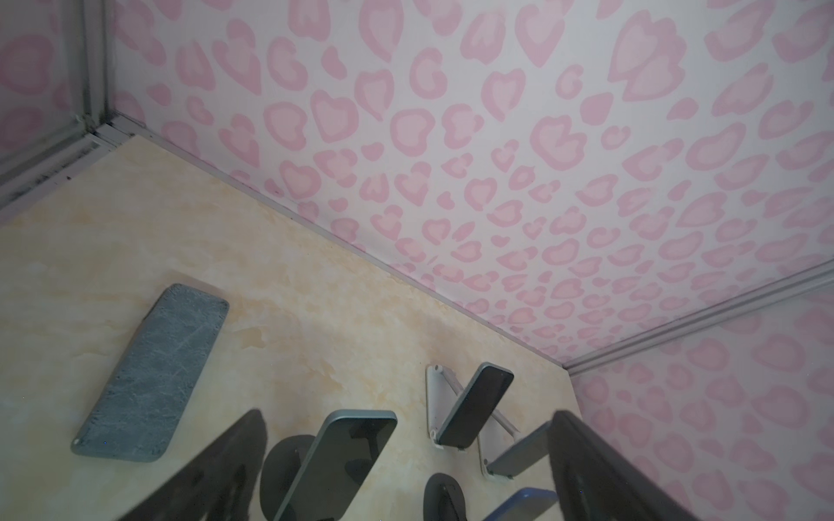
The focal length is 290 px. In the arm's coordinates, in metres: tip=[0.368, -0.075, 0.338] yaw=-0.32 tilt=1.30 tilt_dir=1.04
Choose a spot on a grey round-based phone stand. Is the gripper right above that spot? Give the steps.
Grey round-based phone stand: at (282, 463)
Where the gripper would land: (204, 512)
Offset right in the image ≈ 0.062 m
Offset up in the image ≈ 0.044 m
Image right, in the arm's axes = (cos(yaw), sin(yaw)) = (cos(-0.32), sin(-0.32)) = (0.949, -0.315)
Image up, in the arm's axes = (-sin(yaw), cos(yaw)) = (0.315, 0.949)
Move = offset right × image right + offset up × image up = 0.062 × (0.949, -0.315) + 0.044 × (0.315, 0.949) = (0.073, 0.022) m
New position = tip + move = (0.368, -0.075) + (0.073, 0.022) = (0.441, -0.053) m
Length of the move = √(0.073² + 0.022²) = 0.076 m
Lined up (within 0.02 m)? 0.076 ≥ 0.02, so no
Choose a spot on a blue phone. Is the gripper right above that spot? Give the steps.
Blue phone: at (528, 503)
Where the gripper would land: (204, 512)
Offset right in the image ≈ 0.304 m
Offset up in the image ≈ 0.012 m
Image right, in the arm's axes = (cos(yaw), sin(yaw)) = (cos(-0.32), sin(-0.32)) = (0.949, -0.315)
Image up, in the arm's axes = (-sin(yaw), cos(yaw)) = (0.315, 0.949)
Move = offset right × image right + offset up × image up = 0.304 × (0.949, -0.315) + 0.012 × (0.315, 0.949) = (0.292, -0.084) m
New position = tip + move = (0.368, -0.075) + (0.292, -0.084) = (0.660, -0.159) m
Length of the move = √(0.292² + (-0.084)²) = 0.304 m
Lined up (within 0.02 m)? 0.304 ≥ 0.02, so no
